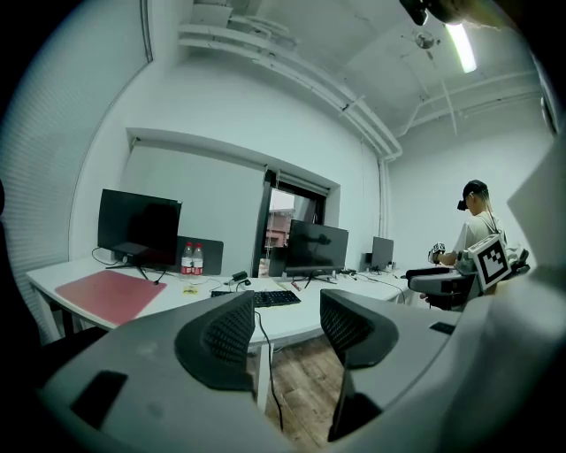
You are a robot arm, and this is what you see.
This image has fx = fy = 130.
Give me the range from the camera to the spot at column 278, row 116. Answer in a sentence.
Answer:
It's about 112.1 centimeters away.
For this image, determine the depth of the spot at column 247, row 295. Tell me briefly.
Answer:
8.4 centimeters, roughly.
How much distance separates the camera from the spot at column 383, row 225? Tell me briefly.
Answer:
188.2 centimeters from the camera.
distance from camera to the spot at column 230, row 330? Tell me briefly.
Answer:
About 6.0 centimeters from the camera.
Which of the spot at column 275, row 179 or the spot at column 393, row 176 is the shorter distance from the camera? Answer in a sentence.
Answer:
The spot at column 275, row 179 is closer.
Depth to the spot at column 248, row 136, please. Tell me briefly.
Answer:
Somewhere near 98.5 centimeters.
